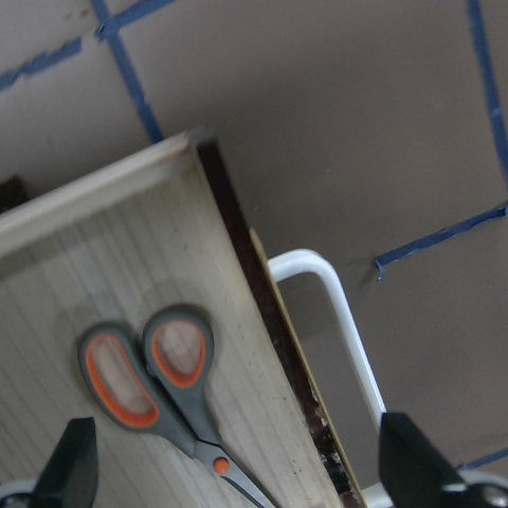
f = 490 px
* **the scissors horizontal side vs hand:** Left
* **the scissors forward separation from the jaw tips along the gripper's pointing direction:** 12.2 cm
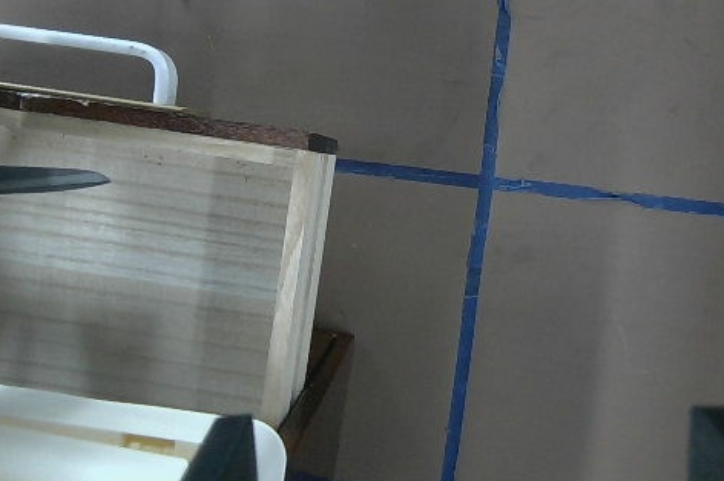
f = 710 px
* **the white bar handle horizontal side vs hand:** Left
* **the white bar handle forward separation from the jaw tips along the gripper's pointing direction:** 21.8 cm
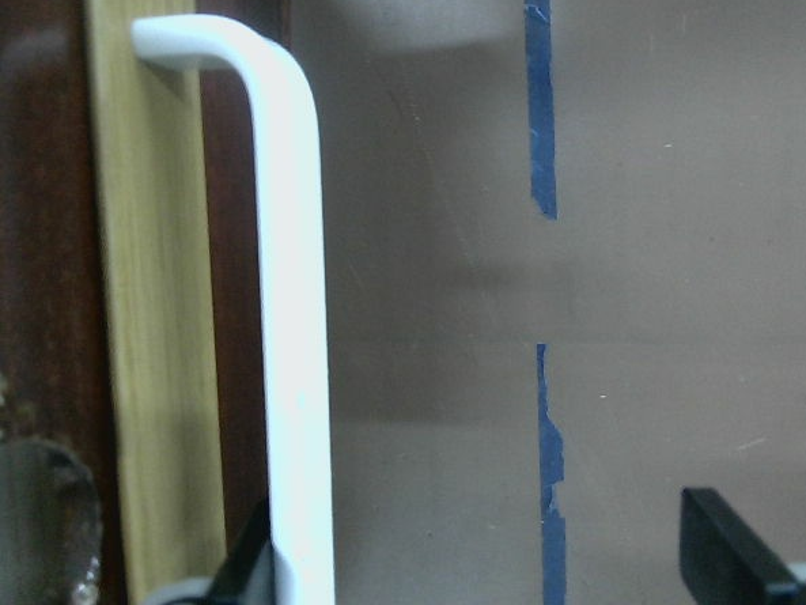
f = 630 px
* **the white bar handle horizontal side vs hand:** Left
